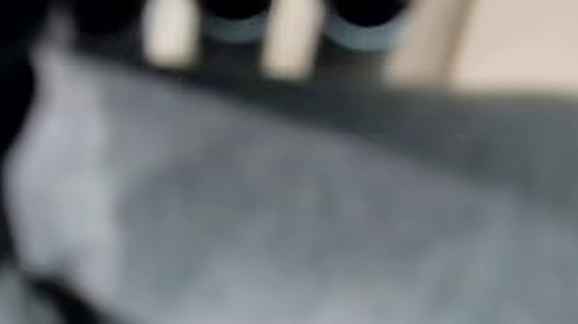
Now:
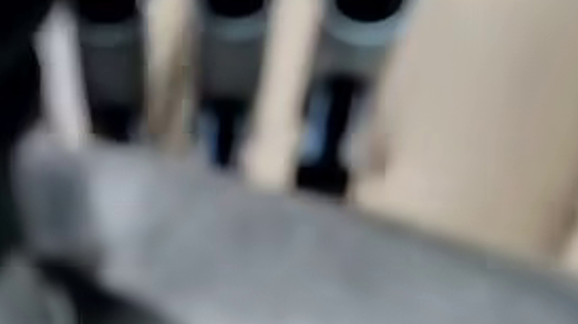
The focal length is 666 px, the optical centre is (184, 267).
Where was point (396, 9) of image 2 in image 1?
on the gripper
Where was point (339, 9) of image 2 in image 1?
on the gripper
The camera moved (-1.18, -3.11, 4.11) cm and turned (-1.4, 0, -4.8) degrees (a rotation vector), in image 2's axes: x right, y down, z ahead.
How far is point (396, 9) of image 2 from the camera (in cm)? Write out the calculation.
Match in image 1: it moves with the camera, so can't triangulate
Depth: about 9.9 cm
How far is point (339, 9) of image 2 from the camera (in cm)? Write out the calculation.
Match in image 1: it moves with the camera, so can't triangulate
Depth: about 10.0 cm
